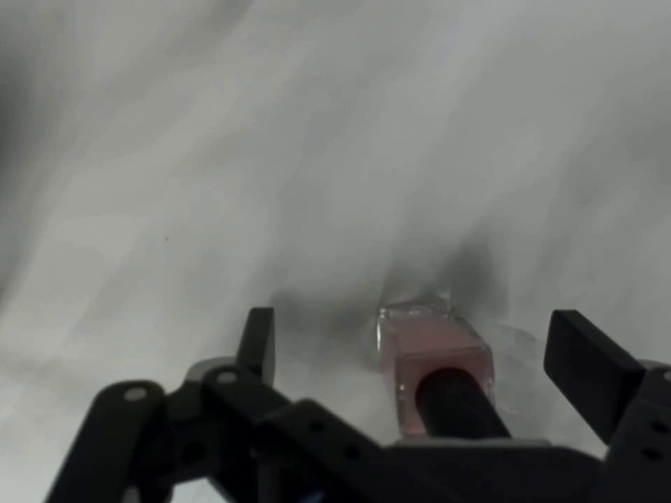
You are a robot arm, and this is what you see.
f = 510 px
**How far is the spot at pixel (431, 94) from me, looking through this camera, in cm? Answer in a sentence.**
Seen from the camera, the spot at pixel (431, 94) lies at a depth of 16.7cm.

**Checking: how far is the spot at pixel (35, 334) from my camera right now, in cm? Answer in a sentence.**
The distance from the camera to the spot at pixel (35, 334) is 18.1cm.

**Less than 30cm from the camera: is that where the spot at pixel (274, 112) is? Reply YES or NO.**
YES

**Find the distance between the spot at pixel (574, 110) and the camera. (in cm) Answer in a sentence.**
The distance from the camera to the spot at pixel (574, 110) is 17.0cm.

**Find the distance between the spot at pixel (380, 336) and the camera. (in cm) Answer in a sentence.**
The spot at pixel (380, 336) appears at a camera distance of 18.2cm.

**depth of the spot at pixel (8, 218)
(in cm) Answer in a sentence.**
In this image, the depth of the spot at pixel (8, 218) is roughly 17.2cm.

